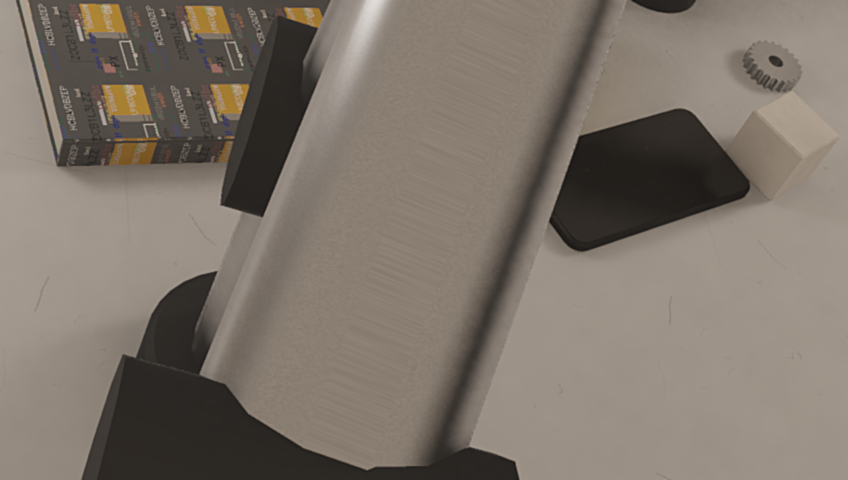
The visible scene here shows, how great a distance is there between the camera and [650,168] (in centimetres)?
103.8

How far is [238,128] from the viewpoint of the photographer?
716 millimetres

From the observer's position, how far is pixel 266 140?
2.131 ft

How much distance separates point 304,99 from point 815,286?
0.49 meters

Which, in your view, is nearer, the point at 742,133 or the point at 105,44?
the point at 105,44

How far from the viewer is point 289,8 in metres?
1.00

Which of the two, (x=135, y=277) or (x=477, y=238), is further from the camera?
(x=135, y=277)

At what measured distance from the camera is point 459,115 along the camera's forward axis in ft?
1.20

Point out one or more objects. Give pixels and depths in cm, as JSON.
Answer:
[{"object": "cube", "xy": [781, 145], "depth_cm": 104.6}, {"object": "phone", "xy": [642, 179], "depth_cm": 102.9}]

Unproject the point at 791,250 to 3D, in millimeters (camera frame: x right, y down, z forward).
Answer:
(235, 7, 1047)

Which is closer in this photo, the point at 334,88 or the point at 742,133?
the point at 334,88

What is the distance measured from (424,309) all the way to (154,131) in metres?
0.57

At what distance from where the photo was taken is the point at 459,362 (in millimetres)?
359

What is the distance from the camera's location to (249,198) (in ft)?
2.19

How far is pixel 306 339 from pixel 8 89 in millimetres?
606

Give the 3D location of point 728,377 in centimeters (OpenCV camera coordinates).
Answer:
(17.8, 8.1, 95.8)

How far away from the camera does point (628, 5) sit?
1.15 m

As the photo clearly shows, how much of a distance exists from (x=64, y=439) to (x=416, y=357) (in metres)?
0.47
